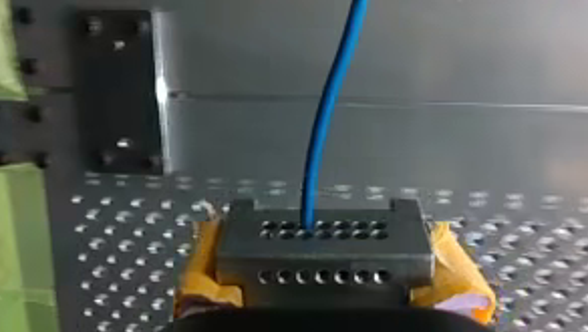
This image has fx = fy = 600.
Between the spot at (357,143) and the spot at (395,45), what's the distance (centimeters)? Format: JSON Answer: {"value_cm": 6.1}
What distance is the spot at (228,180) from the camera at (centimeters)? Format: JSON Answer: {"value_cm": 37.5}
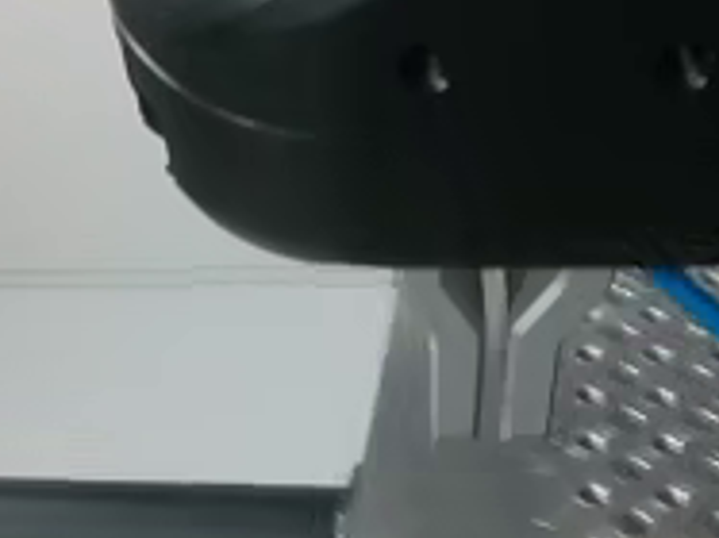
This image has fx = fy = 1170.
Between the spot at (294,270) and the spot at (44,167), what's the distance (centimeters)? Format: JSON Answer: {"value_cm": 35.3}
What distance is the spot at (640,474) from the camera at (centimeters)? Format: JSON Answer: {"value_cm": 30.3}
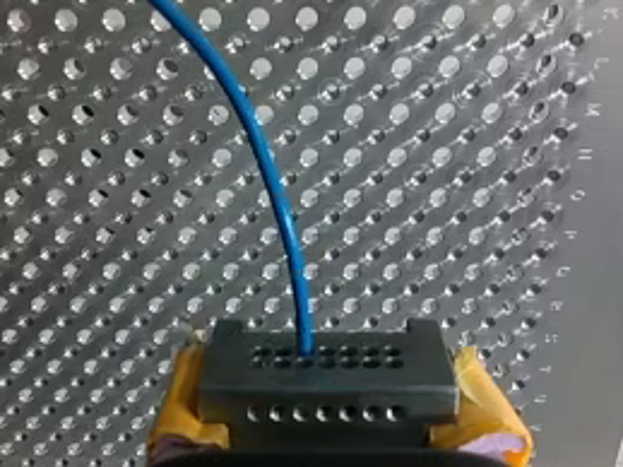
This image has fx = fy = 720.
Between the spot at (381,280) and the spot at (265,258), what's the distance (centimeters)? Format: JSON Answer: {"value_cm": 5.9}
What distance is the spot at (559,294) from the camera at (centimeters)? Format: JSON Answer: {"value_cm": 36.0}
